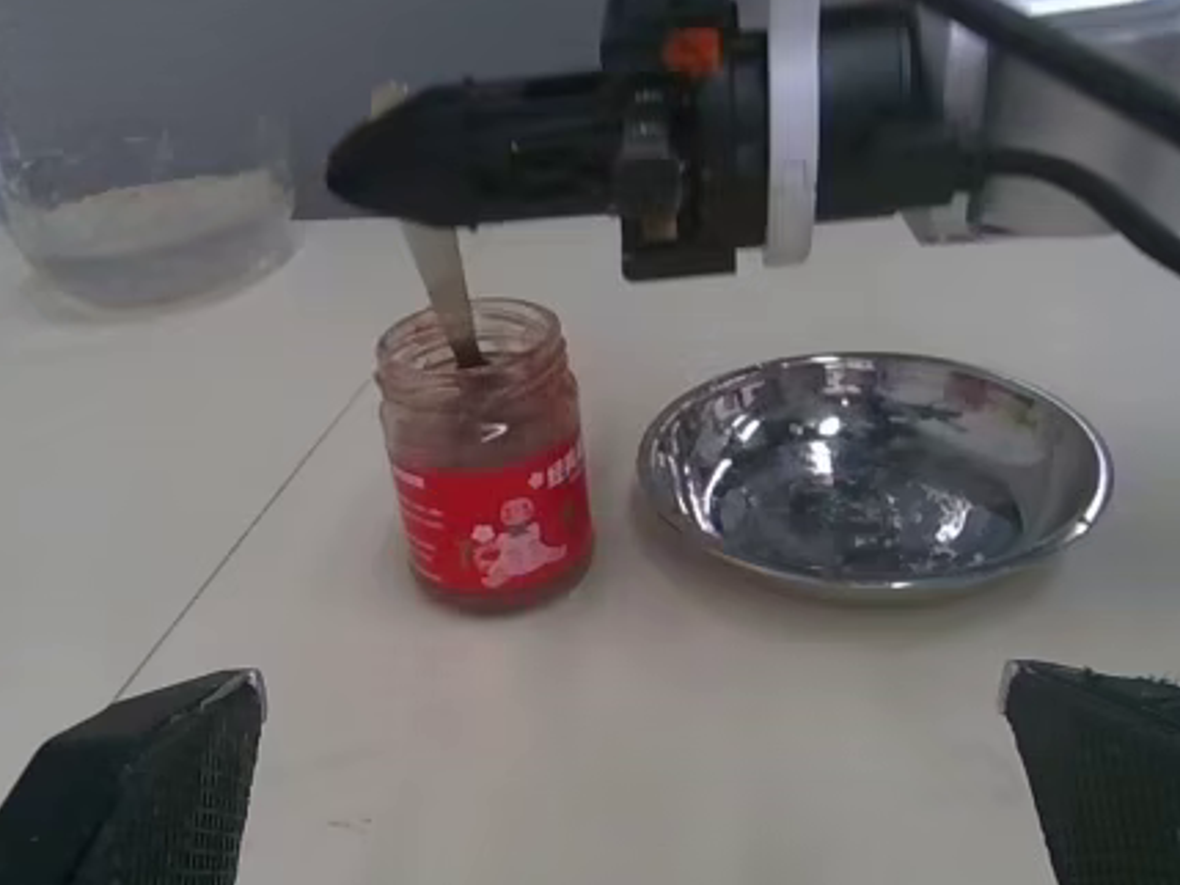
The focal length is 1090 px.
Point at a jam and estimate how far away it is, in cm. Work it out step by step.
Position in the image: (482, 457)
Edges: (390, 467), (582, 445)
Span in the image = sqrt((582 - 390)^2 + (467 - 445)^2) = 193 px
True span: about 5.4 cm
Depth = focal length * true span / span in the image = 1090 * 5.4 / 193 = 30.5 cm
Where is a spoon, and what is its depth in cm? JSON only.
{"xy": [446, 289], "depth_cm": 28.7}
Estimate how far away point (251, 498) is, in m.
0.393
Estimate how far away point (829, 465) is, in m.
0.362
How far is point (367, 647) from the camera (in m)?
0.318
